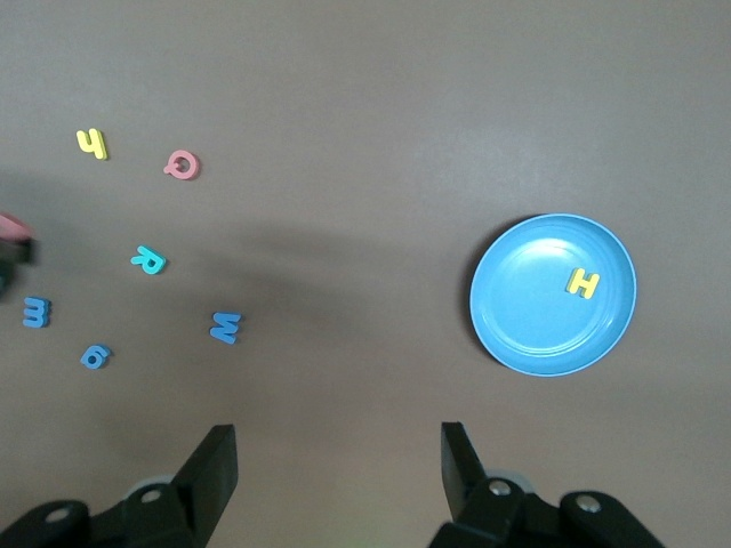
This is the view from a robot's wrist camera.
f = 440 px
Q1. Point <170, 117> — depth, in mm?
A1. 501 mm

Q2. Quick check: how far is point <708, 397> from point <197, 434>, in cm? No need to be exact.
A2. 67 cm

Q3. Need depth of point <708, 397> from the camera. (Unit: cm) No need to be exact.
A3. 57 cm

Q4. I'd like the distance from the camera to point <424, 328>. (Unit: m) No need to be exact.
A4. 0.55 m

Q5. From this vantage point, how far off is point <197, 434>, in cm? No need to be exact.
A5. 57 cm

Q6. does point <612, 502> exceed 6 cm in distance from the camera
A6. Yes

